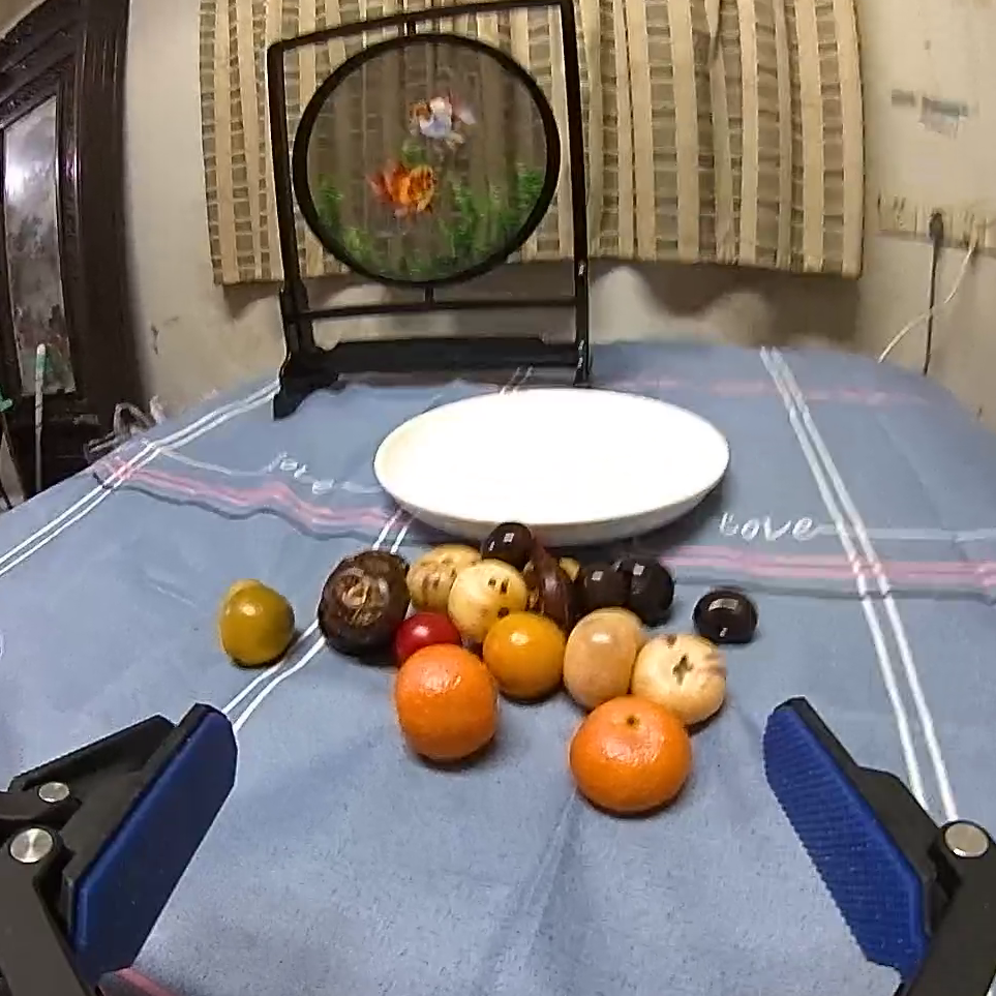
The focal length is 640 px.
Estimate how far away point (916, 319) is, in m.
1.069
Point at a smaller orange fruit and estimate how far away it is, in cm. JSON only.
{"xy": [445, 692], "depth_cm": 23.1}
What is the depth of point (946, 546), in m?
0.339
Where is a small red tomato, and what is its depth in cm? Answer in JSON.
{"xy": [427, 627], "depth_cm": 29.1}
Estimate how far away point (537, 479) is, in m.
0.472
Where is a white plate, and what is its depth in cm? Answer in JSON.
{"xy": [576, 463], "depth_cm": 49.2}
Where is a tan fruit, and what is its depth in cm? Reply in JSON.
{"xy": [600, 655], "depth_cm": 25.2}
